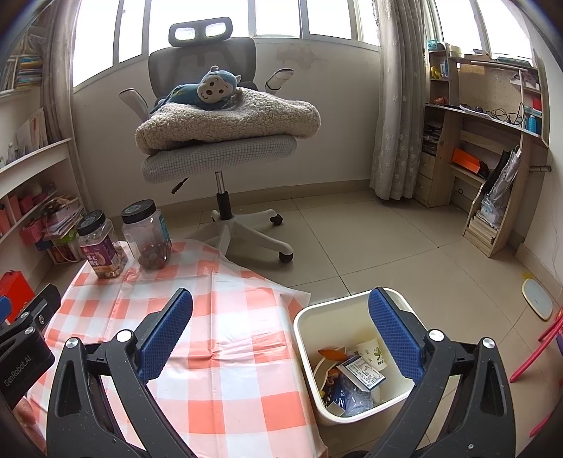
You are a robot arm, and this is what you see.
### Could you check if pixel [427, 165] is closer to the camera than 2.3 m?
yes

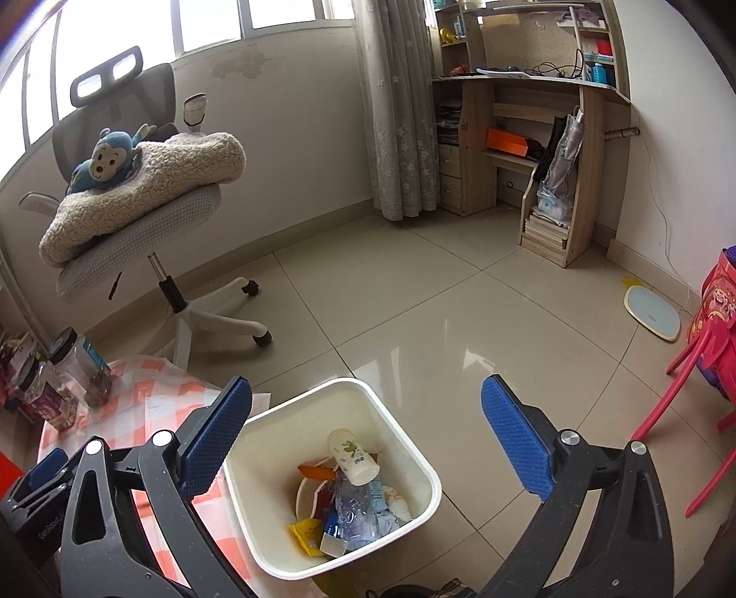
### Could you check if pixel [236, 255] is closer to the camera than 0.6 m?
no

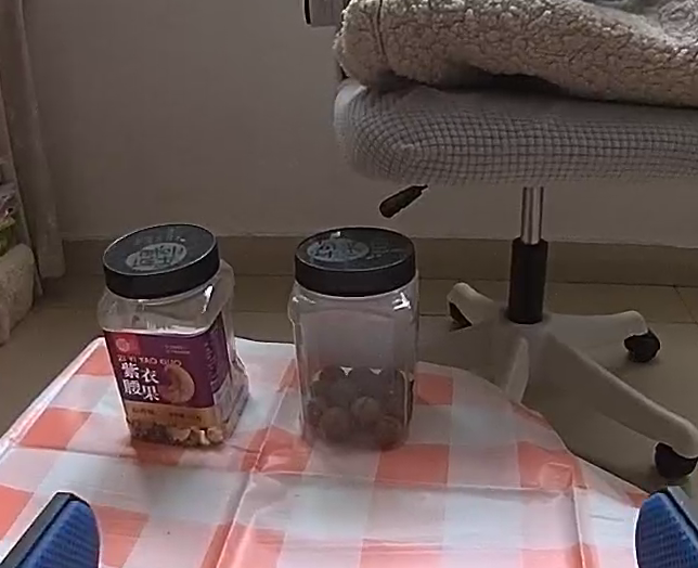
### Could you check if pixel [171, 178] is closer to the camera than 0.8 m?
no

